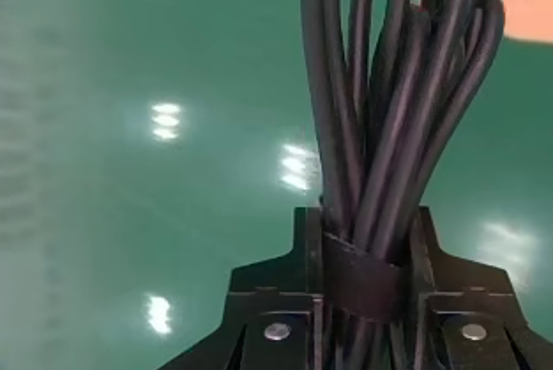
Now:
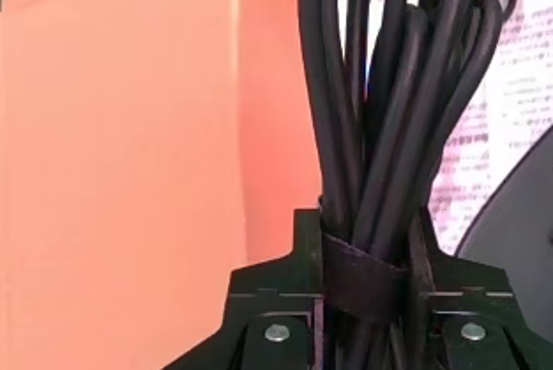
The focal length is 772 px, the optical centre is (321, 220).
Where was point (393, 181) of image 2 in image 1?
moved
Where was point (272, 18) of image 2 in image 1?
out of view
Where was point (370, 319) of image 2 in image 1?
moved
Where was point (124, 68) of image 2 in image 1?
out of view
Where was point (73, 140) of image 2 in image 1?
out of view
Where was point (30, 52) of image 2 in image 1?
out of view
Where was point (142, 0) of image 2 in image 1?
out of view
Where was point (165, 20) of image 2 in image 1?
out of view
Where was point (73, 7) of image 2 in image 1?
out of view
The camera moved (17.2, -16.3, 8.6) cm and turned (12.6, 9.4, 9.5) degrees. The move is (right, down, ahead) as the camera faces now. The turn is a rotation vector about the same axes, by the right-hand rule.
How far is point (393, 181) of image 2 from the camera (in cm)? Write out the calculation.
In image 1: it moved, so can't triangulate
Depth ≈ 14.8 cm
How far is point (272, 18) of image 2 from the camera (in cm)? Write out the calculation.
In image 1: out of view, so can't triangulate
Depth ≈ 31.7 cm
